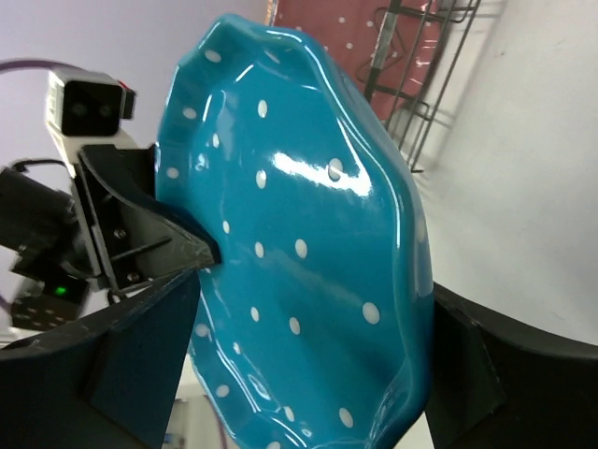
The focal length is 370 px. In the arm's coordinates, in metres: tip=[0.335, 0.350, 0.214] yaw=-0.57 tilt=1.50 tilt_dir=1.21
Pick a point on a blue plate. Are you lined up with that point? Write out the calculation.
Blue plate: at (310, 343)
Spot straight below the gripper: (295, 274)
Error right in the picture ~ 0.010 m
Error up in the picture ~ -0.029 m
Picture right, in the arm's axes = (cos(yaw), sin(yaw)) = (cos(-0.57), sin(-0.57)) = (0.842, -0.540)
Picture up, in the arm's axes = (-sin(yaw), cos(yaw)) = (0.540, 0.842)
Move = error right * picture right + error up * picture up = 0.010 * (0.842, -0.540) + (-0.029) * (0.540, 0.842) = (-0.007, -0.030) m
Target = tip + move = (0.335, 0.350) + (-0.007, -0.030) = (0.328, 0.320) m
Length of the move = sqrt((-0.007)**2 + (-0.030)**2) = 0.031 m
Lined up (within 0.02 m)? 0.031 >= 0.02, so no
